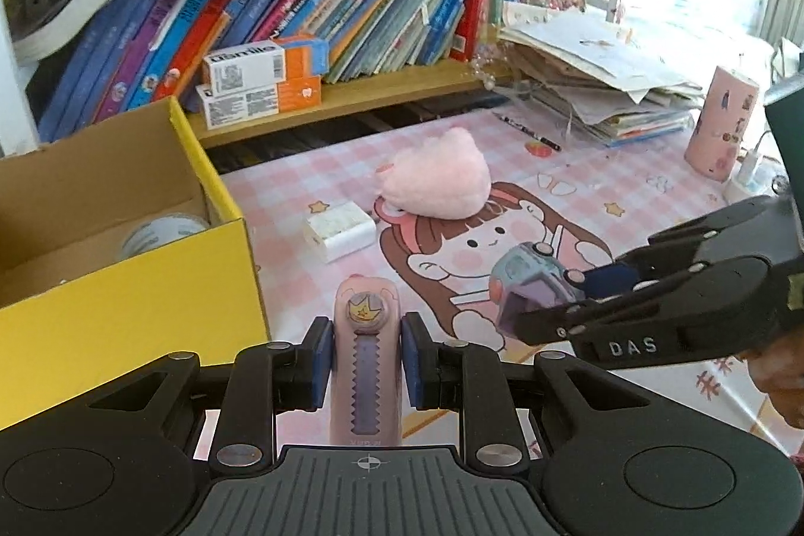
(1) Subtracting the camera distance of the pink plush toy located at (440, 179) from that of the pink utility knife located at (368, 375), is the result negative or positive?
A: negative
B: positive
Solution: A
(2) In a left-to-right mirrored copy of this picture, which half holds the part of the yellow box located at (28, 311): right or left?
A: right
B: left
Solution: A
